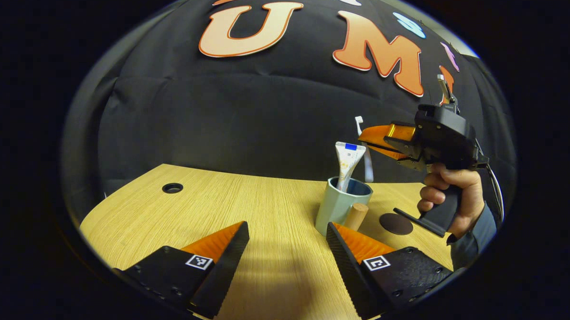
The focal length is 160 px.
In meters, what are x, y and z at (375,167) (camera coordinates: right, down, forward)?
(0.332, 0.032, 0.490)

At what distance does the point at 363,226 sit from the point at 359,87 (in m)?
0.417

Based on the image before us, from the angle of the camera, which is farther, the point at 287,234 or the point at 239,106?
the point at 239,106

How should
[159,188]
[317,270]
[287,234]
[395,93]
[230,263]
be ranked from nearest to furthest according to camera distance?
[230,263]
[317,270]
[287,234]
[159,188]
[395,93]

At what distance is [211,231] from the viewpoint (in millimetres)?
217

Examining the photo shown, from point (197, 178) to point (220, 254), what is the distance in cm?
38.7

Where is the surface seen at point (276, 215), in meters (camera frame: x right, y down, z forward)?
(-0.017, 0.129, 0.294)

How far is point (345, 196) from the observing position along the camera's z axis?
20.7cm

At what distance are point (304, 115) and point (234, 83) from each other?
22.1 centimetres

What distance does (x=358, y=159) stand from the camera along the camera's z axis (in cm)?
22.6

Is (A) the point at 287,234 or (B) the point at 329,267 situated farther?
(A) the point at 287,234

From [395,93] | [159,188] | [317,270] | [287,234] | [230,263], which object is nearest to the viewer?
[230,263]

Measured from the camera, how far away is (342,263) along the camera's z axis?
0.085 metres

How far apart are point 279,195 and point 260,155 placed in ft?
0.493

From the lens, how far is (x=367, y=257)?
0.233 feet

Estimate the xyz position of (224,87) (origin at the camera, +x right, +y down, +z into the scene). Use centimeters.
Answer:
(-16.7, -23.1, 35.7)

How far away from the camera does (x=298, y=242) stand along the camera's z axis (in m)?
0.223

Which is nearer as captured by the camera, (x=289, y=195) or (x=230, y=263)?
(x=230, y=263)

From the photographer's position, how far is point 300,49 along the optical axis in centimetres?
31.4

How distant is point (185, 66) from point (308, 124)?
451 mm

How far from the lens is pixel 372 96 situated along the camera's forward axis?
375 mm

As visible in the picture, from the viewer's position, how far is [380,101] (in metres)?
0.383

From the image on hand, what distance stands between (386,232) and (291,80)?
18.77 inches
